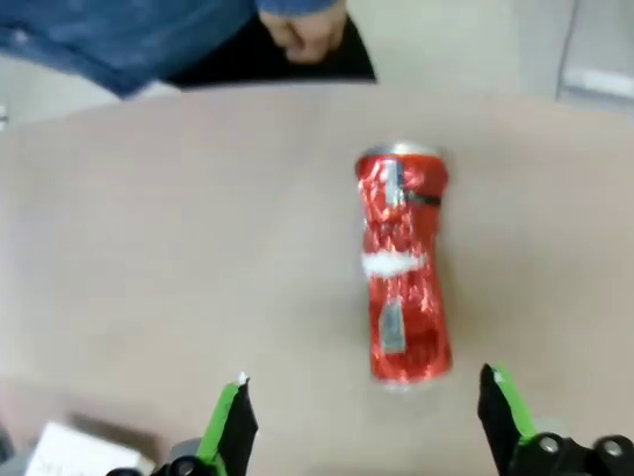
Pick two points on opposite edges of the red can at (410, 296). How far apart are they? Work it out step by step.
Actual size ≈ 13.1 cm
Edges: (399, 143), (417, 382)
Size in pixels = √((417 - 399)² + (382 - 143)²) = 240 px
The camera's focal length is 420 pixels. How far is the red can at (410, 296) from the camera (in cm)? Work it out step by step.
Depth = focal length · actual size / size in pixels = 420 · 13.1 / 240 = 22.9 cm
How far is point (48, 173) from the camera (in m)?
0.32
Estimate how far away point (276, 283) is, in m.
0.29
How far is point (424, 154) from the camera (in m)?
0.22
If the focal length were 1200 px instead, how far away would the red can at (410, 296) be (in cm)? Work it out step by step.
Depth = focal length · actual size / size in pixels = 1200 · 13.1 / 240 = 65.5 cm
